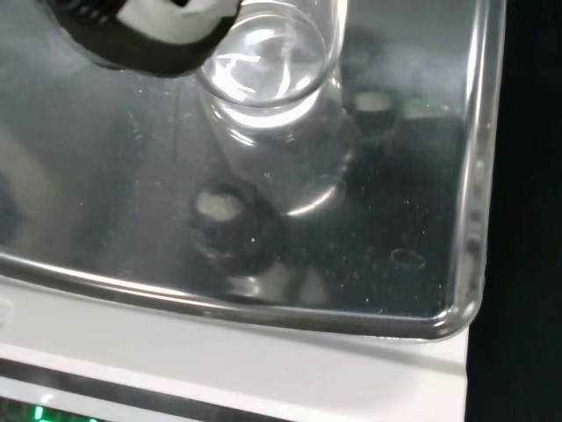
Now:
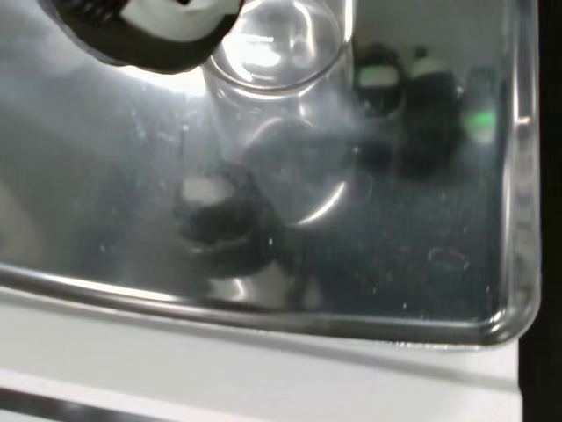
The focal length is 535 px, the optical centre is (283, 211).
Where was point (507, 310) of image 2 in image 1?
[452, 308]
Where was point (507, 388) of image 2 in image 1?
[456, 371]
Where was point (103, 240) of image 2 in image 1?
[104, 235]
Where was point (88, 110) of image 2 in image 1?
[90, 112]
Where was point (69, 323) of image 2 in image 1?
[76, 306]
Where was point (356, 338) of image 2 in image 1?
[323, 329]
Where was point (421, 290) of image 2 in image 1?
[382, 287]
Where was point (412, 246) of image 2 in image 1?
[377, 247]
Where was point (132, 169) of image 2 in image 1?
[130, 169]
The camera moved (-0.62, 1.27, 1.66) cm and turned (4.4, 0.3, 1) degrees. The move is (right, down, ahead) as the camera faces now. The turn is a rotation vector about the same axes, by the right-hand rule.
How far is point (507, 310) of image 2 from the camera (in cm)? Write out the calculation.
Same point in image 1: (452, 308)
Lens distortion: small
Without the rotation = (452, 308) rotated by (-4.4, -0.3, -1) degrees = (454, 348)
Disparity in x = 454 - 507 = -53 px
Pixels from centre = 454 - 283 = 171 px
Depth = (focal length × move right - pixels from centre × move ahead) / disparity = (535 × (-0.62) - 171 × 1.66) / (-53) = (-331.7 - 283.86) / (-53) = -615.56 / (-53) = 11.6 cm
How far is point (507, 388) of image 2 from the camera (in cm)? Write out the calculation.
Same point in image 1: (456, 371)
Lens distortion: small
Without the rotation = (456, 371) rotated by (-4.4, -0.3, -1) degrees = (461, 413)
Disparity in x = 461 - 507 = -46 px
Pixels from centre = 461 - 283 = 178 px
Depth = (focal length × move right - pixels from centre × move ahead) / disparity = (535 × (-0.62) - 178 × 1.66) / (-46) = (-331.7 - 295.48) / (-46) = -627.18 / (-46) = 13.6 cm
